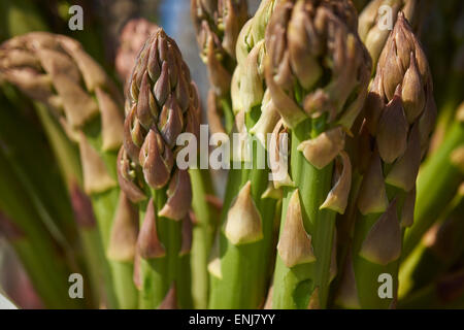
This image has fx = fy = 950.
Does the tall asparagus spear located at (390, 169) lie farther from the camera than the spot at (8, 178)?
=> No
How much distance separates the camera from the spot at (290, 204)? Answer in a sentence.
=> The camera is separated from the spot at (290, 204) by 0.20 m.
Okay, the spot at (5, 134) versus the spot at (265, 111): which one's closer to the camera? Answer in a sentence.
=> Of the spot at (5, 134) and the spot at (265, 111), the one in front from the camera's view is the spot at (265, 111).
